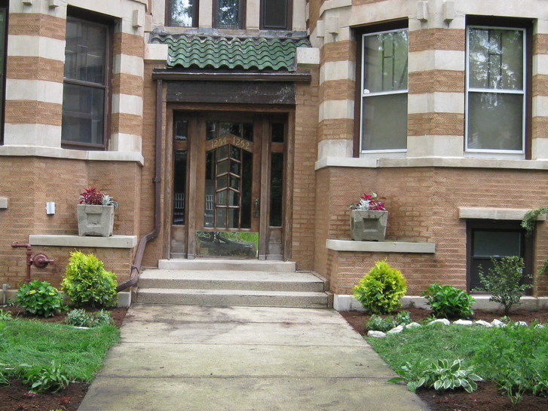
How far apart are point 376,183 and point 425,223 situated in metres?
1.01

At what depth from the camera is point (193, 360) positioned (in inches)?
270

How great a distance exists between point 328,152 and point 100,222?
375 centimetres

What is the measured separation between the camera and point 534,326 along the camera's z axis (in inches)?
220

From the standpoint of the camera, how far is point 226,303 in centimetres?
967

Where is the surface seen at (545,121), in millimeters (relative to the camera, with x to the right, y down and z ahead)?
(4078, -1265, 10125)

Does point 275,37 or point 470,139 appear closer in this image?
point 470,139

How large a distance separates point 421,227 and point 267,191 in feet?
9.66

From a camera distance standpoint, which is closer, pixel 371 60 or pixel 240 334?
pixel 240 334

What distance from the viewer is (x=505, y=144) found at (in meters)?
10.4

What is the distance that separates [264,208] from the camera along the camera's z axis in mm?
11654

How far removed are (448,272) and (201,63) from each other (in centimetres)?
528

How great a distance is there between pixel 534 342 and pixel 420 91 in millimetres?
5413

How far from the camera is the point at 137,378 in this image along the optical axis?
20.2 feet

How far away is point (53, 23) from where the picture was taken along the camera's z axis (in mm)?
9721

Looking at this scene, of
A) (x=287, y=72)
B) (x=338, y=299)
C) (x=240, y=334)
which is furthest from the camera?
(x=287, y=72)

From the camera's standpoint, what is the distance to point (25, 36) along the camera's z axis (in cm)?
957

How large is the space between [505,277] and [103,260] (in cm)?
561

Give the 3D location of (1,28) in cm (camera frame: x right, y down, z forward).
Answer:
(-406, -264, 981)

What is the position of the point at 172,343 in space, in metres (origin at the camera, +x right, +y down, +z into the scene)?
(-1.16, 1.59, 7.51)

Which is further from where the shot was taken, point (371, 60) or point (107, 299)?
point (371, 60)

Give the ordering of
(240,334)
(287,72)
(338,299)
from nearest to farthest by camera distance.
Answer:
(240,334) → (338,299) → (287,72)

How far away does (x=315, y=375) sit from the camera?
254 inches
